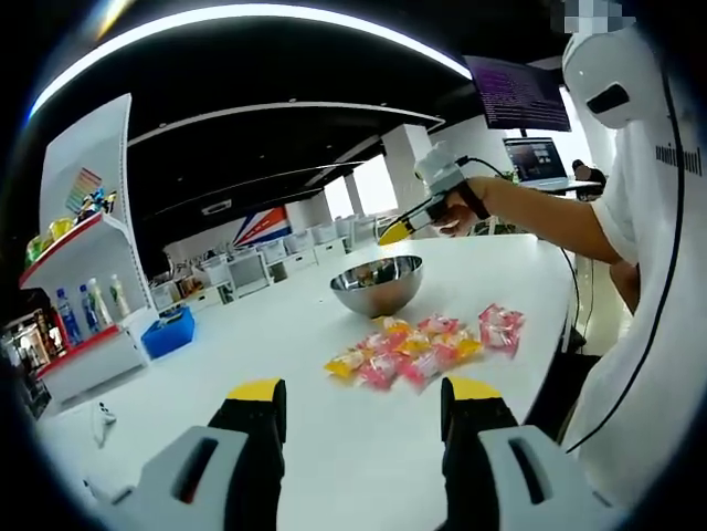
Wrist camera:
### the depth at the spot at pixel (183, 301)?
~187.6 centimeters

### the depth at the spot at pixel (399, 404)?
~23.4 centimeters

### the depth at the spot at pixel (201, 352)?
~50.9 centimeters

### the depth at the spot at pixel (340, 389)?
~28.5 centimeters

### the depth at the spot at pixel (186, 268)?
~480.0 centimeters

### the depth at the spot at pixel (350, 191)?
~546.9 centimeters

